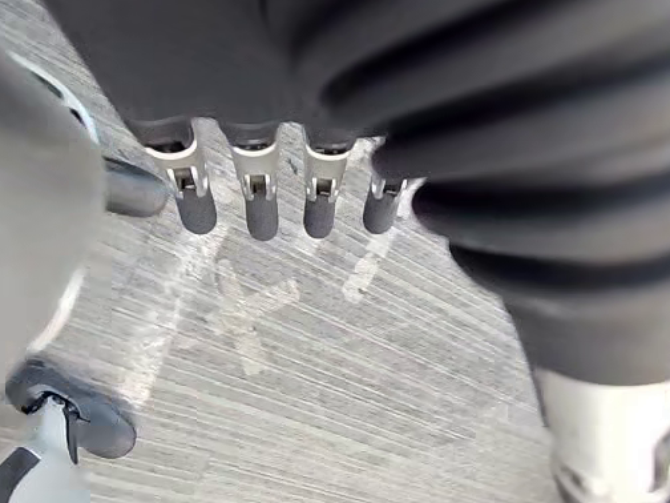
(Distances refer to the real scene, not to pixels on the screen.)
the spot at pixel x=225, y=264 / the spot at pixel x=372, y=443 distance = 52.2 cm.
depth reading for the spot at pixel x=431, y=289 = 77.9 cm.
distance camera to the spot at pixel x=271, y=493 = 84.2 cm.
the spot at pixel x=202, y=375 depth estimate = 71.6 cm.
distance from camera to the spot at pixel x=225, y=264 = 65.9 cm.
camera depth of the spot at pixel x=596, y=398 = 8.8 cm.
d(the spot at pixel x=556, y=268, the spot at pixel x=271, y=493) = 93.1 cm.
